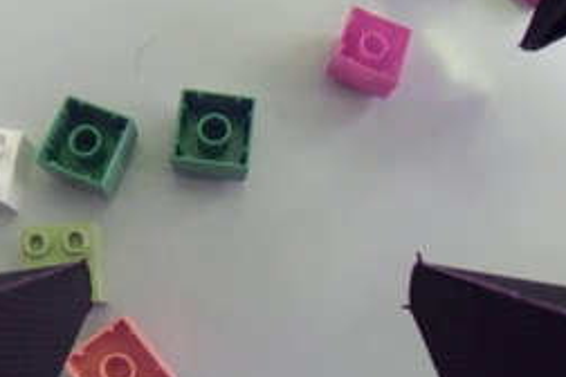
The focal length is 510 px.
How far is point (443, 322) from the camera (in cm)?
9.0
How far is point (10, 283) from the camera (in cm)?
7.9
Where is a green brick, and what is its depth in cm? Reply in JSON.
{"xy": [216, 115], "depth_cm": 20.7}
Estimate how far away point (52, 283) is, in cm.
9.5
